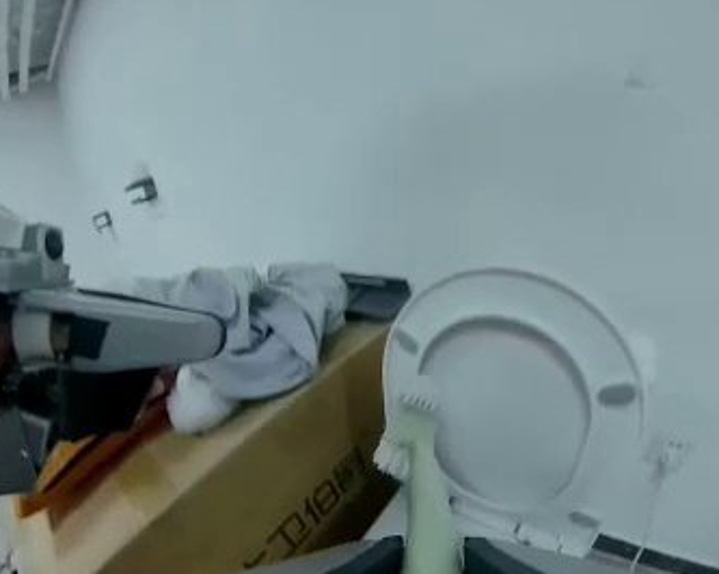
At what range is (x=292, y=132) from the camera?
30.80 inches

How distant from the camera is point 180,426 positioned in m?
0.43

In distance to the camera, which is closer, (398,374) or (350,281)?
(398,374)

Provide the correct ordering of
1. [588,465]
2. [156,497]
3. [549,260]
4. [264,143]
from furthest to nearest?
[264,143] > [549,260] > [156,497] > [588,465]

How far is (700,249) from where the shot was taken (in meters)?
0.32

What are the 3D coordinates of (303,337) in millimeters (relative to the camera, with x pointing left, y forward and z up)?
(95, 555, -82)

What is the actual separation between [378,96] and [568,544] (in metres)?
0.83

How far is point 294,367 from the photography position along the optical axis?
517mm

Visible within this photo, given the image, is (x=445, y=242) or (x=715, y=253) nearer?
(x=715, y=253)

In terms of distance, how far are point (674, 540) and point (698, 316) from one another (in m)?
0.61

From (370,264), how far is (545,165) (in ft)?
1.36

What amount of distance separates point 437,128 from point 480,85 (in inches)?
3.97

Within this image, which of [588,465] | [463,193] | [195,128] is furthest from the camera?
[195,128]

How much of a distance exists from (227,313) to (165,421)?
0.20 metres

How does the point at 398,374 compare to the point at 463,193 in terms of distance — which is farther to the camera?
the point at 463,193

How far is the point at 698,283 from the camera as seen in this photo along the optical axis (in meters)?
0.33

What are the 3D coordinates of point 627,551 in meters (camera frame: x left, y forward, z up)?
(-0.679, 0.466, -0.651)

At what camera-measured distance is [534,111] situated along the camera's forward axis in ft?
1.46

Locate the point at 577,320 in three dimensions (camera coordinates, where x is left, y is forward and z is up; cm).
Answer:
(-21.5, 28.1, -2.3)

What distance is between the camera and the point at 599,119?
38.4cm

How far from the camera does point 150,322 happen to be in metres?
0.15

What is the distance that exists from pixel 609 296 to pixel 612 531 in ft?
2.08

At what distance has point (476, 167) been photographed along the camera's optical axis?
0.53 metres
